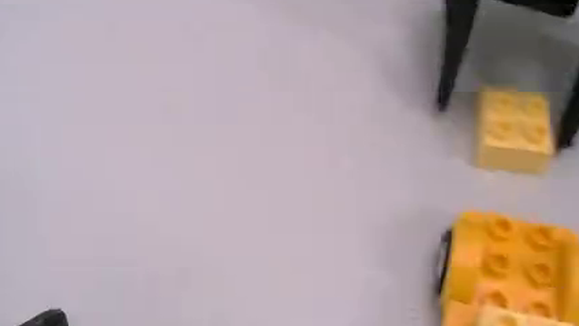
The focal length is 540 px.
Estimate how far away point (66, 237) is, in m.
0.245
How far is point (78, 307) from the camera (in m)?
0.225
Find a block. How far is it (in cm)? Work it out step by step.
Location: (516, 136)
Edge pixels: (513, 170), (518, 92)
Apparent span = √((518 − 513)² + (170 − 92)²) = 78 px
Actual span ≈ 3.9 cm
Distance from the camera = focal length × actual span / apparent span = 540 × 3.9 / 78 = 27.0 cm
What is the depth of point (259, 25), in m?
0.331
